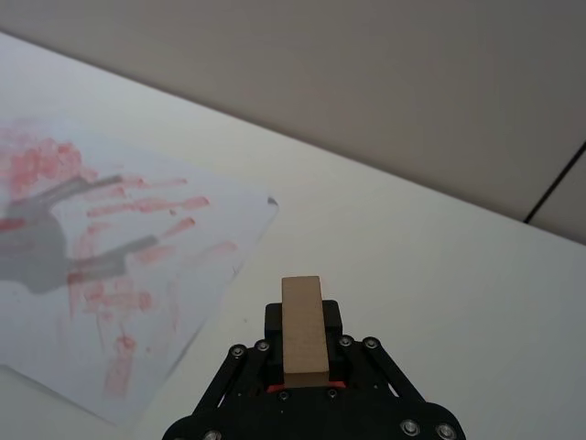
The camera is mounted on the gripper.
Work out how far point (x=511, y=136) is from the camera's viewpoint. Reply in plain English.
The depth of point (x=511, y=136) is 32.4 centimetres.
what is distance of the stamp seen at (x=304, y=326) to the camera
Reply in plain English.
The distance between the lens and the stamp seen at (x=304, y=326) is 14.6 centimetres.
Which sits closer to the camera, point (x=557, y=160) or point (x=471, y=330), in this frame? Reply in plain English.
Depth-wise, of point (x=557, y=160) and point (x=471, y=330), the nearer is point (x=471, y=330).
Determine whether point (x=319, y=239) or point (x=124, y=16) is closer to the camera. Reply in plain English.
Between point (x=319, y=239) and point (x=124, y=16), the one that comes first in depth is point (x=319, y=239).
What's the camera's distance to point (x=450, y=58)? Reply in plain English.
The estimated depth of point (x=450, y=58) from the camera is 31.0 centimetres.
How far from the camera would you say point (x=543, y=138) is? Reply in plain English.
As far as I can tell, point (x=543, y=138) is 31.5 centimetres from the camera.
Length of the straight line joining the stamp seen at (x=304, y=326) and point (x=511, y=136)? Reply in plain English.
The direct distance between the stamp seen at (x=304, y=326) and point (x=511, y=136) works out to 28.9 centimetres.
